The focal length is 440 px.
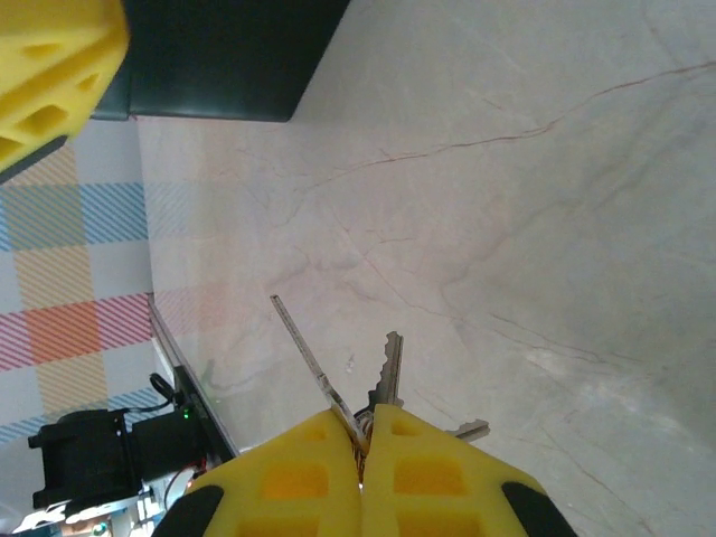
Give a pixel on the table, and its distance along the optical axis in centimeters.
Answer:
[537, 224], 10.9 centimeters

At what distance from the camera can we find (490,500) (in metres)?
0.059

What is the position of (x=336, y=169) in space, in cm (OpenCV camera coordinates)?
(-0.7, -4.2, 18.3)

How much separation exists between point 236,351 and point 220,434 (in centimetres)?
13.1

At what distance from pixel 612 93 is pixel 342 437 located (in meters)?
0.088

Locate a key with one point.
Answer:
[304,349]

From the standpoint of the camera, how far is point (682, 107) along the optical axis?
0.081m

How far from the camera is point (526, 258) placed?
0.113m

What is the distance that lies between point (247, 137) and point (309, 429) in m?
0.216

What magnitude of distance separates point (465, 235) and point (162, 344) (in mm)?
600

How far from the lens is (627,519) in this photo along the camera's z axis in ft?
0.327

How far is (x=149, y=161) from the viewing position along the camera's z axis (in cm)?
53.9

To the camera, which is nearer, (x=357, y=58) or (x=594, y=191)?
(x=594, y=191)

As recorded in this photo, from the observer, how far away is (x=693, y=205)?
0.267 ft

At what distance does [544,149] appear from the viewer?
0.343 ft

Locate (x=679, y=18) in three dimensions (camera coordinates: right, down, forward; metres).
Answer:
(0.060, -0.046, 0.079)

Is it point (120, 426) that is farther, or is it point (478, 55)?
point (120, 426)

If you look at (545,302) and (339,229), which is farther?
(339,229)

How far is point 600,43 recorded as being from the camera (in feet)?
0.298
